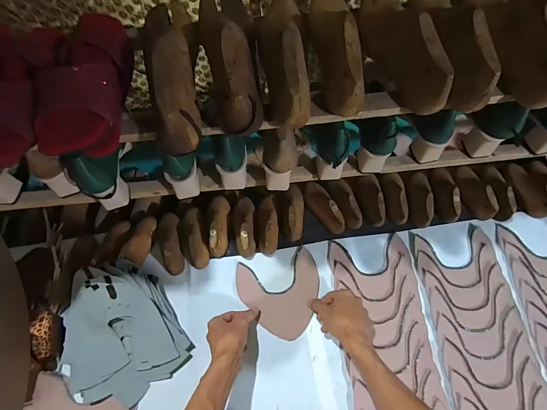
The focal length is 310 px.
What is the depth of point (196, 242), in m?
0.628
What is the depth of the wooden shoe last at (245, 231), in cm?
65.9
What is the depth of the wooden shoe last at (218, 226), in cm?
66.0
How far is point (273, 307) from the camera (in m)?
0.621
